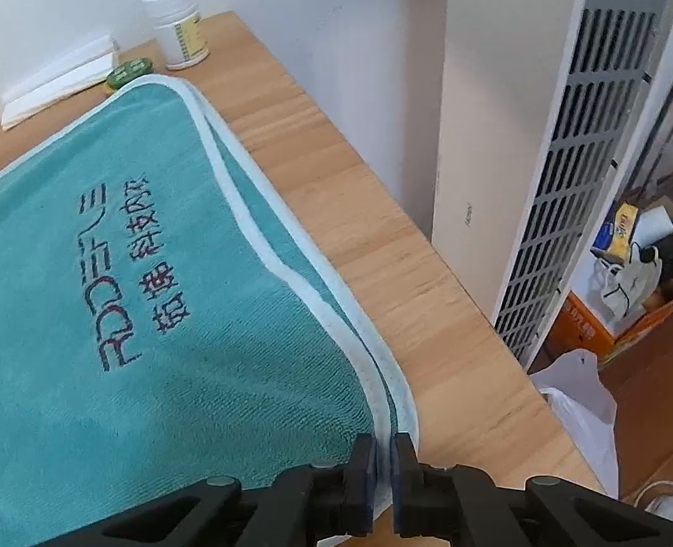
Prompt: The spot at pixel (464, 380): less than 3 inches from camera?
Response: no

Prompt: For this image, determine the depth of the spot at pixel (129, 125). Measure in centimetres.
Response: 28.8 centimetres

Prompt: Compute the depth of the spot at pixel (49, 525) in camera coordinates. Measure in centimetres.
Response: 13.2 centimetres

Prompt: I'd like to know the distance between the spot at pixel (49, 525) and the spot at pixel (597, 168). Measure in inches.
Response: 18.7 inches

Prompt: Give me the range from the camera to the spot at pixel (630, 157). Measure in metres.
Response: 0.373 metres

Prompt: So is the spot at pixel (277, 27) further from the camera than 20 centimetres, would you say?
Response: yes

